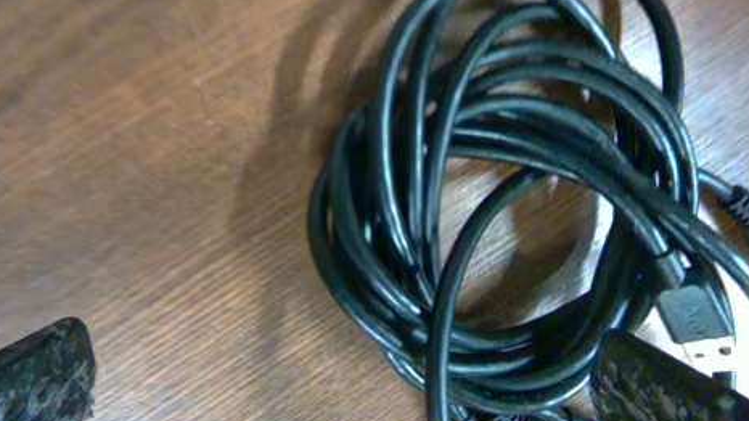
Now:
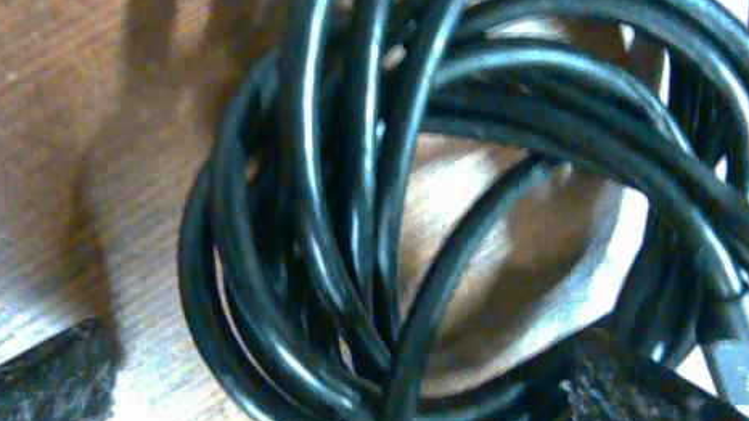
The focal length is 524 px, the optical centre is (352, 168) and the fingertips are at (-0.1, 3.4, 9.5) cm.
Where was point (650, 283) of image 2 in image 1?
[615, 259]
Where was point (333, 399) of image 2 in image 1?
[400, 310]
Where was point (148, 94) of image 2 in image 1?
[284, 132]
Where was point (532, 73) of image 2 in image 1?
[518, 115]
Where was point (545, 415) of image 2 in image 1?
[545, 352]
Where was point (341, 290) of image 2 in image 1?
[404, 243]
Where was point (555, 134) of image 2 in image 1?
[536, 153]
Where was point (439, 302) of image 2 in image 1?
[464, 257]
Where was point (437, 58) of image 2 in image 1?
[456, 107]
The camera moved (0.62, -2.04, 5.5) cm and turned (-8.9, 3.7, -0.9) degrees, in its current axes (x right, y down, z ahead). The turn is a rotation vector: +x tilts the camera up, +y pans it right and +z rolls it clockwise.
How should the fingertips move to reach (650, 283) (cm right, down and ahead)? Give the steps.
In image 1: (615, 259)
Lens distortion: small
Without the rotation = (615, 259) rotated by (8.9, -3.7, 0.9) degrees = (570, 179)
Disparity in y = 179 - 283 = -104 px
Pixels from centre = 179 - 168 = 11 px
Depth = (focal length * move down - pixels from centre * move ahead) / disparity = (524 * (-2.04) - 11 * 5.5) / (-104) = (-1068.96 - 60.5) / (-104) = -1129.46 / (-104) = 10.9 cm
Right of the camera = (x - centre x) * depth / focal length = (650 - 352) * 10.9 / 524 = 6.2 cm
Down from the camera = (y - centre y) * depth / focal length = (283 - 168) * 10.9 / 524 = 2.4 cm
Offset = (right, down, depth) - fingertips = (6.2, 2.4, 10.9) - (-0.1, 3.4, 9.5) = (6.3, -1.0, 1.4) cm
Would the fingertips close on that exact spot? no
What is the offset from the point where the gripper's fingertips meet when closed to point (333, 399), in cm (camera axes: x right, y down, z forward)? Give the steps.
In image 1: (400, 310)
Lens distortion: small
Without the rotation = (400, 310) rotated by (8.9, -3.7, 0.9) degrees = (364, 226)
Disparity in y = 226 - 399 = -173 px
Pixels from centre = 226 - 168 = 58 px
Depth = (focal length * move down - pixels from centre * move ahead) / disparity = (524 * (-2.04) - 58 * 5.5) / (-173) = (-1068.96 - 319) / (-173) = -1387.96 / (-173) = 8.0 cm
Right of the camera = (x - centre x) * depth / focal length = (333 - 352) * 8.0 / 524 = -0.3 cm
Down from the camera = (y - centre y) * depth / focal length = (399 - 168) * 8.0 / 524 = 3.5 cm
Offset = (right, down, depth) - fingertips = (-0.3, 3.5, 8.0) - (-0.1, 3.4, 9.5) = (-0.2, 0.1, -1.5) cm
Would the fingertips close on that exact spot? yes
